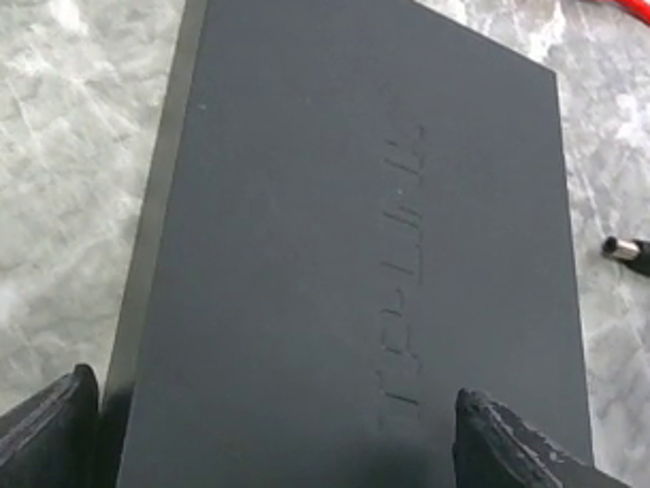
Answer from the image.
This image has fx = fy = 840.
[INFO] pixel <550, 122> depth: 21.9cm
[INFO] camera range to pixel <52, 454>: 11.5cm
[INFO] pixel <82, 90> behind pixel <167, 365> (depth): 5.0cm
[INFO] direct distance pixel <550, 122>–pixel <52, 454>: 15.5cm
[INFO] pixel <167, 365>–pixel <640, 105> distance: 22.4cm
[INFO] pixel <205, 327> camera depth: 14.2cm
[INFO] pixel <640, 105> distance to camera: 29.8cm
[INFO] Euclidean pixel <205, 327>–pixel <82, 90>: 7.3cm
